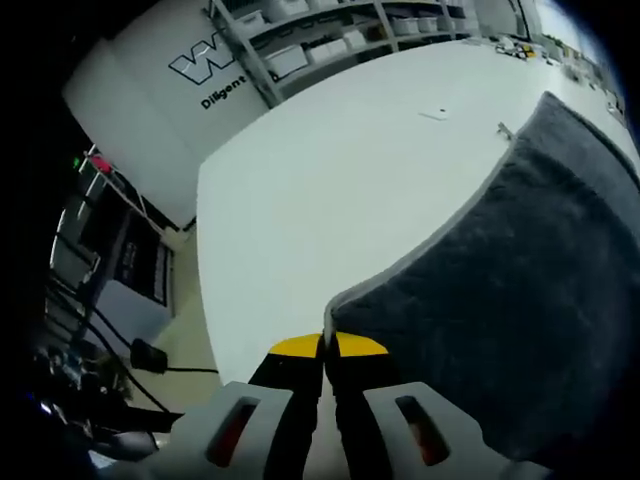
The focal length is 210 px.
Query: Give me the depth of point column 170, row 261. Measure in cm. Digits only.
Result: 181.7
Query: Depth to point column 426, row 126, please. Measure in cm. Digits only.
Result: 25.9
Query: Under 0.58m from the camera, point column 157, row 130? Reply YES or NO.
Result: NO.
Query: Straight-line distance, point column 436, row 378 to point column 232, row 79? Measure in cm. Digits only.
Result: 251.1
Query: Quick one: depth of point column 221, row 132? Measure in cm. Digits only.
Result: 185.7
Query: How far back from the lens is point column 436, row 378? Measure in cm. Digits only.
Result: 9.6
